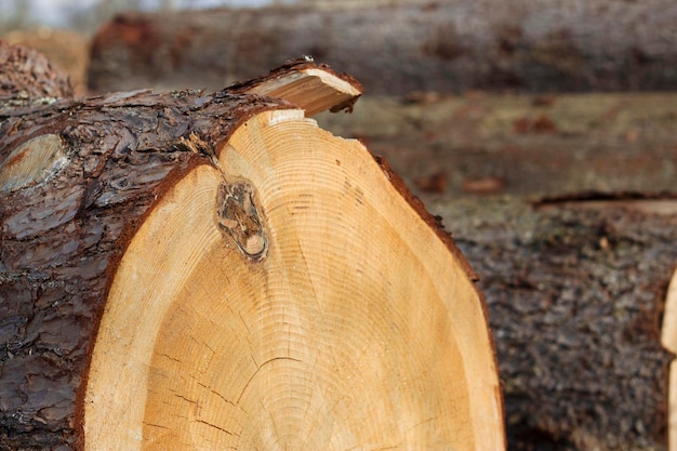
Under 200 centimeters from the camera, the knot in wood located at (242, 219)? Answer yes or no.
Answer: yes
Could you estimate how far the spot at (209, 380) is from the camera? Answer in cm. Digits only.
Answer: 114.6
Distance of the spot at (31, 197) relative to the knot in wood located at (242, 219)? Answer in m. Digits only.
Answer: 0.192
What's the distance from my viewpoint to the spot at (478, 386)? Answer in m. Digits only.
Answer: 1.378
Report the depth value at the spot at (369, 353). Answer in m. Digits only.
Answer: 1.278
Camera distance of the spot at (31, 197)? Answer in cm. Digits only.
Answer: 118.3
